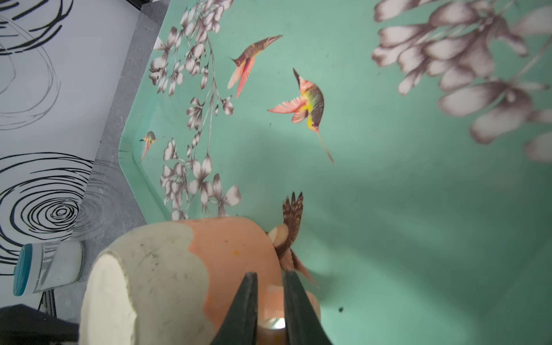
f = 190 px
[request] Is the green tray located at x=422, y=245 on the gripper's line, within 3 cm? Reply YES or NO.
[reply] NO
